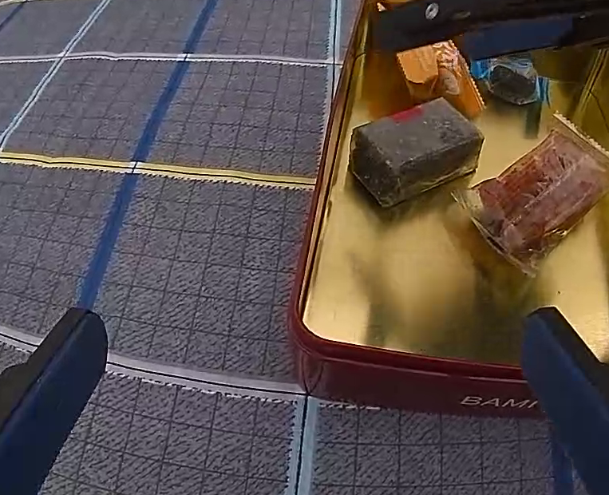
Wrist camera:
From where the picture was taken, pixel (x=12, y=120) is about 0.285 m away.
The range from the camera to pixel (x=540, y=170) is 0.225 m.
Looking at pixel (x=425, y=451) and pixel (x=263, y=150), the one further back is pixel (x=263, y=150).
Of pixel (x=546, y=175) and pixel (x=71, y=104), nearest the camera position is pixel (x=546, y=175).
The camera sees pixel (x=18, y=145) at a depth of 0.270 m.
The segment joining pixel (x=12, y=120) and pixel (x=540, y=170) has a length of 0.327 m.
